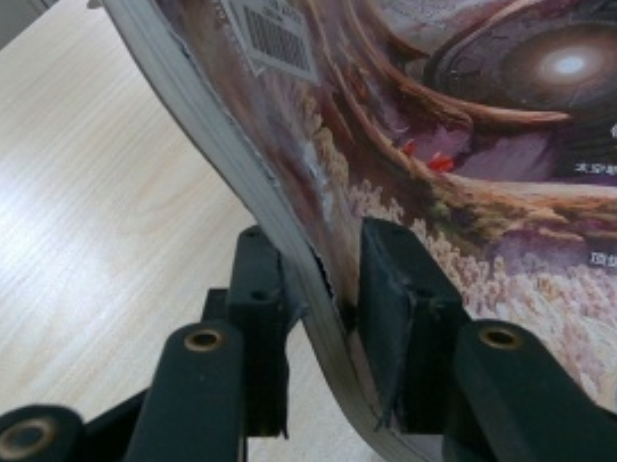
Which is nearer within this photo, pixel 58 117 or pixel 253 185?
pixel 253 185

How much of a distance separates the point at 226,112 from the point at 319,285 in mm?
34

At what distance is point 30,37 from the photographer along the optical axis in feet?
1.438

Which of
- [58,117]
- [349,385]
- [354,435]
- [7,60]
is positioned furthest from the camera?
[7,60]

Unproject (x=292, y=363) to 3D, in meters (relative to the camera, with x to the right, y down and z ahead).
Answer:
(-0.006, 0.043, 0.161)

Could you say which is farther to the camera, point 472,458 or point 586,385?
point 586,385

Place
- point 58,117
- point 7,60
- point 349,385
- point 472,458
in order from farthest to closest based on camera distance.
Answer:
1. point 7,60
2. point 58,117
3. point 349,385
4. point 472,458

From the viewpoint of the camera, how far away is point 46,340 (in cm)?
20.4

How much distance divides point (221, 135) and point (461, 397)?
51 millimetres

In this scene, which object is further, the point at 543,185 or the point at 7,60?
the point at 7,60

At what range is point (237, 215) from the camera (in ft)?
0.688

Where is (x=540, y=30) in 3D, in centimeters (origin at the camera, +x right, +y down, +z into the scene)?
(9.2, -7.9, 19.9)

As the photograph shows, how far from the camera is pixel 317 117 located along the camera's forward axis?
0.127 m

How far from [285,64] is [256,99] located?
2.6cm

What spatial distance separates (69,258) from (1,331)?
0.043 meters

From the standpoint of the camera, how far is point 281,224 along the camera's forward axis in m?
0.084

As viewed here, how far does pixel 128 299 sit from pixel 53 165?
0.444 feet

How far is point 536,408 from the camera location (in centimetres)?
5.7

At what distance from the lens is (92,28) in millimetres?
398

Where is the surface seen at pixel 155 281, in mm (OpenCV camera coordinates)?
(-64, 21, 203)

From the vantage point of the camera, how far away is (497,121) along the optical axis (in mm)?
179

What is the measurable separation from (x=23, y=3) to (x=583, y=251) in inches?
60.17

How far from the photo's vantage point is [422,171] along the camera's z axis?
0.558 feet
